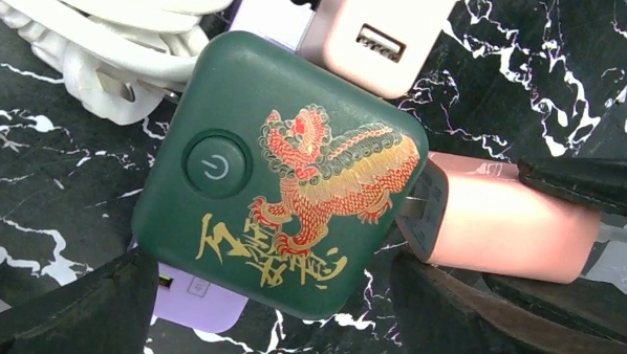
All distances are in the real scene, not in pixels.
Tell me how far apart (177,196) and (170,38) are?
66 mm

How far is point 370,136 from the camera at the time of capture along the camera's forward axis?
0.101 metres

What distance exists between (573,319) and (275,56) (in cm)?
9.9

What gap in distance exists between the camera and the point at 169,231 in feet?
0.331

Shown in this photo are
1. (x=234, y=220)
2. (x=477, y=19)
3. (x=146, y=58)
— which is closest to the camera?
(x=234, y=220)

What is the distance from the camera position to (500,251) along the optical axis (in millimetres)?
122

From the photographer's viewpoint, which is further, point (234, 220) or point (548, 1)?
point (548, 1)

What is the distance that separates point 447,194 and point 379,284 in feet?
0.543

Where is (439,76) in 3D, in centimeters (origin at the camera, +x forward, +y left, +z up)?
(23.5, -6.3, 5.0)

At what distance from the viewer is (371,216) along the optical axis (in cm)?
10.5

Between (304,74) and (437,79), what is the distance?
0.506ft

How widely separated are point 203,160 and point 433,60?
164mm

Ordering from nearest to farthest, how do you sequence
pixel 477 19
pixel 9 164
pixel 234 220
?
pixel 234 220, pixel 9 164, pixel 477 19

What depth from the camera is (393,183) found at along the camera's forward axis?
0.341 ft

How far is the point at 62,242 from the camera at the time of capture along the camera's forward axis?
173mm

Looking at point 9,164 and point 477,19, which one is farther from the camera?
point 477,19

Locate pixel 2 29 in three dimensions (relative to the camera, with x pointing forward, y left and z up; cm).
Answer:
(14.0, 10.0, 4.8)

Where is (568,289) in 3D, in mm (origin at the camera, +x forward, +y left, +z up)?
(130, -71, -32)

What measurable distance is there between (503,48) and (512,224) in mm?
158

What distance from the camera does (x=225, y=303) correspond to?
0.548ft

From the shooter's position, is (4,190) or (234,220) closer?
(234,220)

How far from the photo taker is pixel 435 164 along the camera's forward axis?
0.128 metres

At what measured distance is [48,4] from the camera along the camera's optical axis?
11.9 centimetres
